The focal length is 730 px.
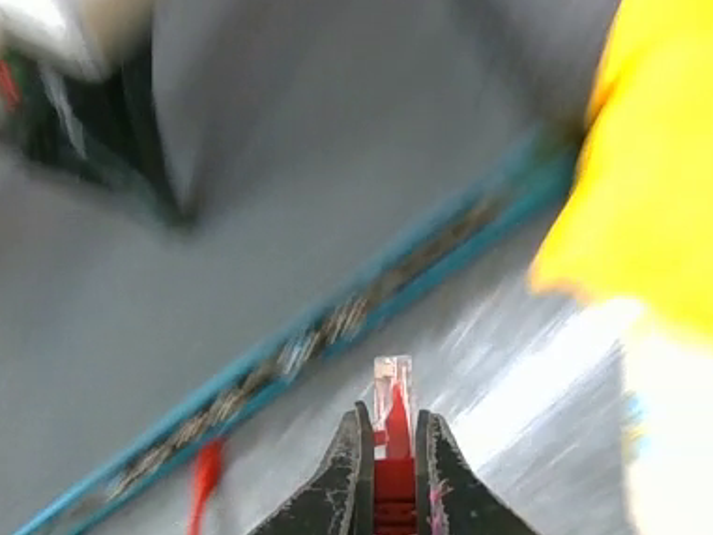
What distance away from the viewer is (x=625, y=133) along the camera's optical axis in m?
0.238

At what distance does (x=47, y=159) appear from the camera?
33.8 cm

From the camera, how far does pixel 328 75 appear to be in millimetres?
336

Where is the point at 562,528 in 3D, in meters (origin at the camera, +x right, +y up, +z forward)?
(0.080, -0.101, 0.272)

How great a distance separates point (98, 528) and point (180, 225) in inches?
8.37

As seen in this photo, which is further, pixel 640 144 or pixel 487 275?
pixel 487 275

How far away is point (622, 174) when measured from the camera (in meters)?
0.236

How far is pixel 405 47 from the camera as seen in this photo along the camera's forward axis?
31.0cm

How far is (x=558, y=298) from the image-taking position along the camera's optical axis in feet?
0.956

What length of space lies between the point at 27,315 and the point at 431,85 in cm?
31.6

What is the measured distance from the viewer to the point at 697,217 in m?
0.223

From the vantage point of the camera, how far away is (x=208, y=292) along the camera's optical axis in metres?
0.362

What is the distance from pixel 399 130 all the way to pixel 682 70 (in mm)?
113

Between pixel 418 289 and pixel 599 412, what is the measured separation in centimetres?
9.5

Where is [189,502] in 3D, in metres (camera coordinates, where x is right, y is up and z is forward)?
(-0.095, -0.134, 0.415)

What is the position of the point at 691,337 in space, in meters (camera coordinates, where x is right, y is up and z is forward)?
(0.106, -0.022, 0.224)

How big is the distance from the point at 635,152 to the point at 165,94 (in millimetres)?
275

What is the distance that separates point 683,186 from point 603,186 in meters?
0.025

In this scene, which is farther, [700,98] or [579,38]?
[579,38]

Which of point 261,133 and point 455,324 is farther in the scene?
point 261,133

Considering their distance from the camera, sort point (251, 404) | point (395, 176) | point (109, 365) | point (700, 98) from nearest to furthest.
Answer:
point (700, 98), point (395, 176), point (251, 404), point (109, 365)

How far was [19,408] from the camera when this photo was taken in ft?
1.510

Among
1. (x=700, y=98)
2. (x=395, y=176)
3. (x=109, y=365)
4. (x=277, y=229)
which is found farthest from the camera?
(x=109, y=365)
